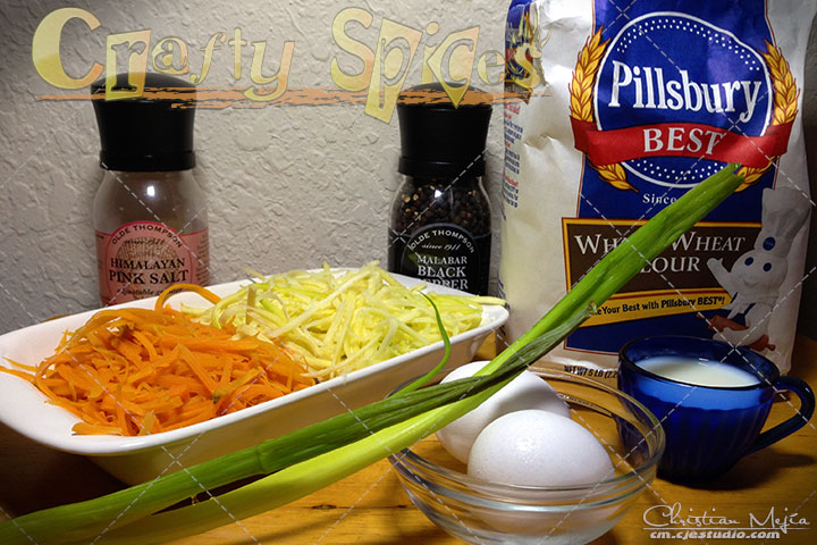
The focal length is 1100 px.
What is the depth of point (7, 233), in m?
0.677
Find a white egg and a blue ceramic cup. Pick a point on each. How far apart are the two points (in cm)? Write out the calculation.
White egg: at (538, 452), depth ≈ 43.9 cm
Blue ceramic cup: at (709, 409), depth ≈ 47.5 cm
Difference in the image plane ≈ 8.0 cm
Depth difference = 47.5 - 43.9 = 3.6 cm
Distance = √(difference in the image plane² + depth difference²) = √(8.0² + 3.6²) = 8.8 cm
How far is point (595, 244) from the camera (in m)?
0.580
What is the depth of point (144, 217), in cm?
62.7
